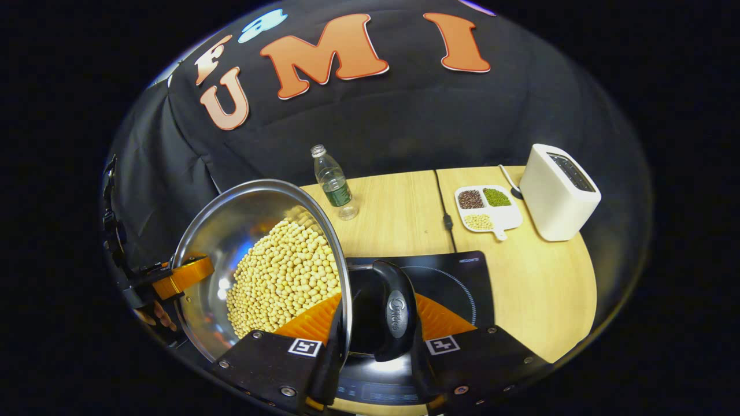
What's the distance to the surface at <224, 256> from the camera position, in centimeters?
Approximately 19.7 cm

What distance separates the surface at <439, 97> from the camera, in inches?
Approximately 14.4 in

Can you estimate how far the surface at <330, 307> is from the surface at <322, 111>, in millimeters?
Approximately 533 mm

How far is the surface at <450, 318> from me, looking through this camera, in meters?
Approximately 0.086 m

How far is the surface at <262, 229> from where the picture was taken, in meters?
Approximately 0.215 m

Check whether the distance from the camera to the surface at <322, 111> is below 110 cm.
Yes

